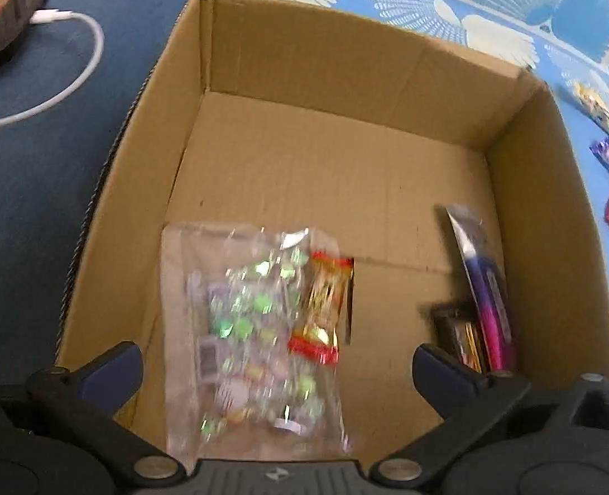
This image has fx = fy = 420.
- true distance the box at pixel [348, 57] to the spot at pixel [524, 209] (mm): 184
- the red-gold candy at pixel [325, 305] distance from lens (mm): 250
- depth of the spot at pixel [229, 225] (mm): 286
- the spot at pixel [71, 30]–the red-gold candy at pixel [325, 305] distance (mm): 234
